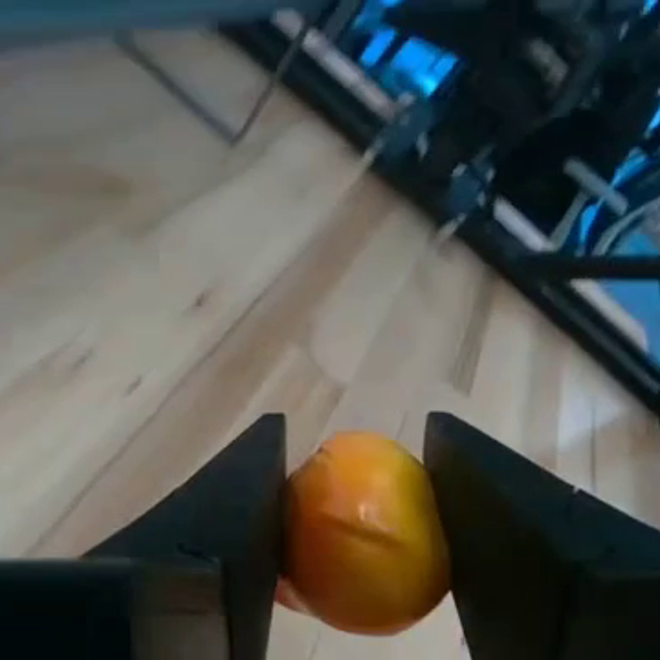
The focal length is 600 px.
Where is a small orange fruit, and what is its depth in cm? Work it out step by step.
Pixel: (365, 569)
Edges: (287, 525), (442, 540)
Size in the image = √((442 − 287)² + (540 − 525)²) = 156 px
Physical size ≈ 2.3 cm
Distance from the camera = focal length × physical size / size in the image = 600 × 2.3 / 156 = 8.8 cm
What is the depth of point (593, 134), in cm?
178.5
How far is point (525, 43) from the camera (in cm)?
37.9
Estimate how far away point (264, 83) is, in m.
0.571
